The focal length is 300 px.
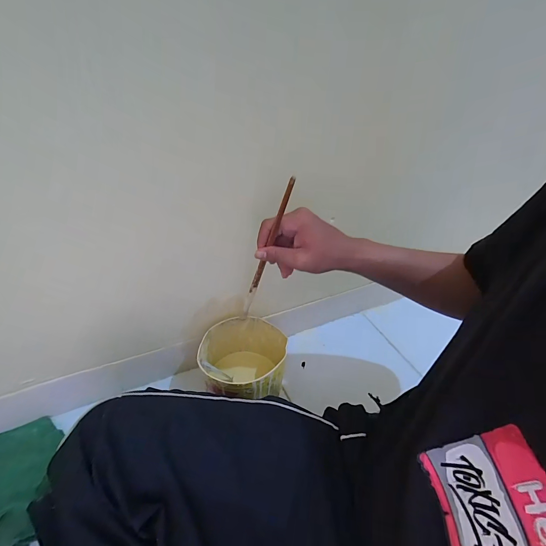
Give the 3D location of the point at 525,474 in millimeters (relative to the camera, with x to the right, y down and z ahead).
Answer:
(156, 124, 187)

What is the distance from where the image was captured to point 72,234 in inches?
17.32

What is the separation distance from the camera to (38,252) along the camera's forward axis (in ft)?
1.42

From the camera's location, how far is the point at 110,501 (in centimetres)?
30.0

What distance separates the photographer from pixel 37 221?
0.42m

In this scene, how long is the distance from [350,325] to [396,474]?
1.467 feet

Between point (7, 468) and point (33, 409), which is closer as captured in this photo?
point (7, 468)

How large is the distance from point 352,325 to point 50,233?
66.1cm

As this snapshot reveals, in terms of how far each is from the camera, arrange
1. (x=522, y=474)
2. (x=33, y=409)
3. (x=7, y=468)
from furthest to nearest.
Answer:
(x=33, y=409)
(x=7, y=468)
(x=522, y=474)

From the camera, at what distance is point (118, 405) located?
36.6cm

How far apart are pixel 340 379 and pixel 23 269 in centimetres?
61.0

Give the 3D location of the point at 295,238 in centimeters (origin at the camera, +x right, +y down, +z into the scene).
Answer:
(2.8, -4.4, 38.3)

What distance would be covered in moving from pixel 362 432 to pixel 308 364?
0.929 ft

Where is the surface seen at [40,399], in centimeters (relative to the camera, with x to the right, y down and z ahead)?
(-41.0, 22.4, 53.5)

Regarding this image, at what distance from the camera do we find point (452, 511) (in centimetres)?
22.2

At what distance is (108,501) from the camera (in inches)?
11.81

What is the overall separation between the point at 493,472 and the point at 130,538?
32.5 cm

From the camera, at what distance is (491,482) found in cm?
20.5

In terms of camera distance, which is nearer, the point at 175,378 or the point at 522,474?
the point at 522,474

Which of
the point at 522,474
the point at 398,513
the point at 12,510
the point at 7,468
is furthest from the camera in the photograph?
the point at 7,468

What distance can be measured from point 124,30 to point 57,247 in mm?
306

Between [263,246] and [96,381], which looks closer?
[263,246]

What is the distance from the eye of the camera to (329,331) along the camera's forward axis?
30.18 inches
